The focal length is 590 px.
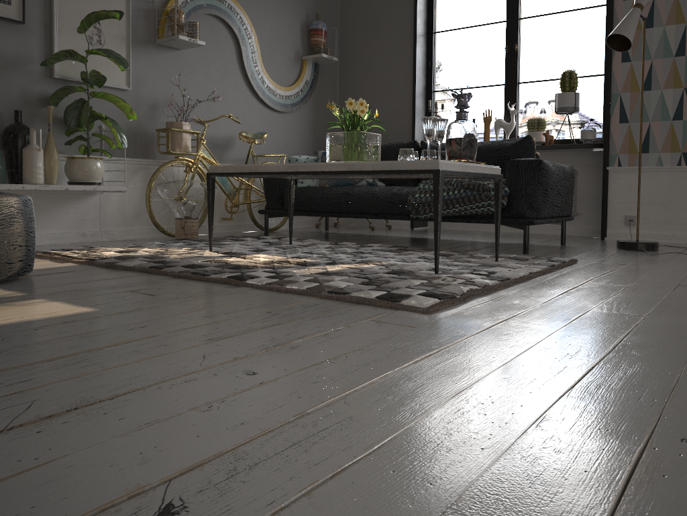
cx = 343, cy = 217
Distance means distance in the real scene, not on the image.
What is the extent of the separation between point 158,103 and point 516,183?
2.74 m

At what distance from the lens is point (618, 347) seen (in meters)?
1.44

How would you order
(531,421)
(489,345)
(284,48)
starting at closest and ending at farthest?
(531,421) < (489,345) < (284,48)

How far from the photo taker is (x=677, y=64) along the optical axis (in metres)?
4.56

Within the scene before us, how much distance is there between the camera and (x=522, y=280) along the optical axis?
2.47m

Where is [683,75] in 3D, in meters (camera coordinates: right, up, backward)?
(2.60, 1.08, -4.54)

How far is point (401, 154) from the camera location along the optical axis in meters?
3.03

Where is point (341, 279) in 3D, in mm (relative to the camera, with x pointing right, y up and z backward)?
(-7, -242, -2303)

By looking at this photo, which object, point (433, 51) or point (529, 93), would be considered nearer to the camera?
point (433, 51)

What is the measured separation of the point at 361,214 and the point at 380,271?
169 cm

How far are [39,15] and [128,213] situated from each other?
1434 millimetres

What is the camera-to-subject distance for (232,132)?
5213mm

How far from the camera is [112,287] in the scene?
2225 millimetres

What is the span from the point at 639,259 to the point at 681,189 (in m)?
1.51

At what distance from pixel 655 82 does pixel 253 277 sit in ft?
12.6

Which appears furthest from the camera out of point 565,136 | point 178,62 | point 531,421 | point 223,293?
point 565,136

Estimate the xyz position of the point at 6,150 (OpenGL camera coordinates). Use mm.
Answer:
(-2022, 398, -3560)

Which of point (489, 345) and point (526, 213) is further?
point (526, 213)

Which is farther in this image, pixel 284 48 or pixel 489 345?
pixel 284 48

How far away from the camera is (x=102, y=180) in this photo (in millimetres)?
4209

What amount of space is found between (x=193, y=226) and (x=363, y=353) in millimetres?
3147

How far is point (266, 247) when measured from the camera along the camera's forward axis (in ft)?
11.9

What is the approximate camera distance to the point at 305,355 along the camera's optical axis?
4.36 ft
